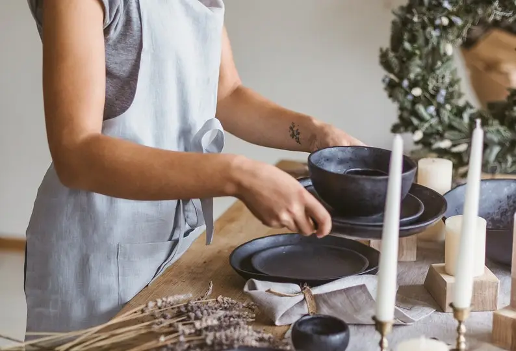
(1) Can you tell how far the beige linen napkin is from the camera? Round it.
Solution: 1.7 meters
